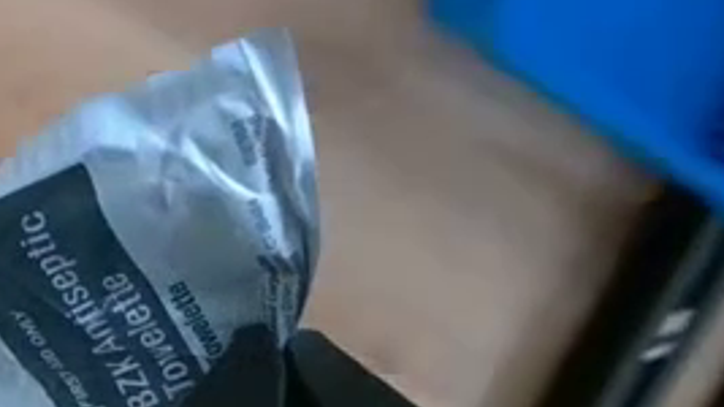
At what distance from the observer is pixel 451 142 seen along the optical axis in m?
0.237

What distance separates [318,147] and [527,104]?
6.0cm

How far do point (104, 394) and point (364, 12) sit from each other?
135mm

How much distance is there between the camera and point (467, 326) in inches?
9.84

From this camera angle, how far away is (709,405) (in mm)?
278

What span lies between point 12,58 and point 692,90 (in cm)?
18.2

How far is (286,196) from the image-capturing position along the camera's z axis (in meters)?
0.114

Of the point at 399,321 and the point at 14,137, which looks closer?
the point at 14,137

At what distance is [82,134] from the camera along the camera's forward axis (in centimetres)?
10.9

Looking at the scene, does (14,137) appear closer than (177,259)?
No

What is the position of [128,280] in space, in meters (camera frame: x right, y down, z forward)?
(-0.030, 0.010, 0.110)

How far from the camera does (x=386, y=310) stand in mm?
239

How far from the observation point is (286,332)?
11.2 cm

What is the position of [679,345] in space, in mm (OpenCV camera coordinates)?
(86, 39, 260)

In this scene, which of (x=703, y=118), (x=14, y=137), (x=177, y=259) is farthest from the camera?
(x=703, y=118)

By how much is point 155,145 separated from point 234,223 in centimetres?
1.4

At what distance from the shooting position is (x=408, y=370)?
245 mm

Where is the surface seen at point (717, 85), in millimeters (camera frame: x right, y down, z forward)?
(96, -32, 263)

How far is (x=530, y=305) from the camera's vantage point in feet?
0.842

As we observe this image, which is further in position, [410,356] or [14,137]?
[410,356]

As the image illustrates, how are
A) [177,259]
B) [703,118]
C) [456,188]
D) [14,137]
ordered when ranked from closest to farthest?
[177,259] → [14,137] → [456,188] → [703,118]

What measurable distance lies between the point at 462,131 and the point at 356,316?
56 mm

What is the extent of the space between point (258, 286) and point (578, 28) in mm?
159
